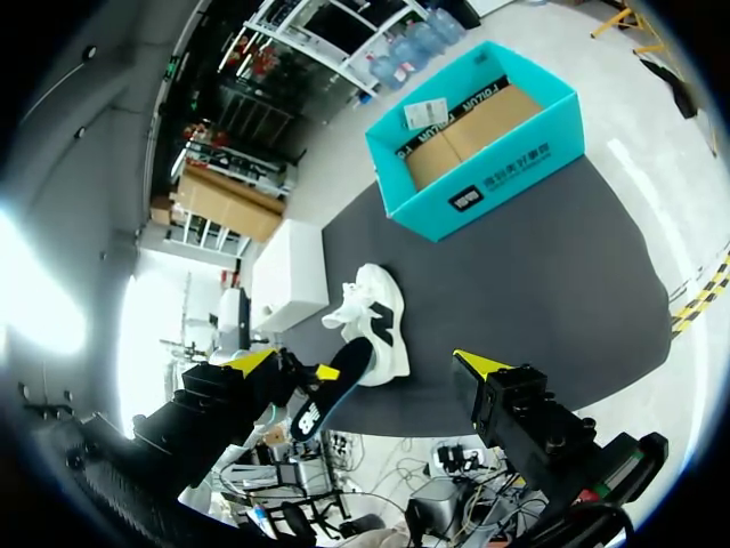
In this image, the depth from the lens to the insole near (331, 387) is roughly 0.404 metres.
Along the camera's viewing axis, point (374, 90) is 2.354 metres out.
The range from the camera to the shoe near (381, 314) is 0.519 metres.
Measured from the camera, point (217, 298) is 4.248 metres away.
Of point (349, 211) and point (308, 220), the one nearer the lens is point (349, 211).
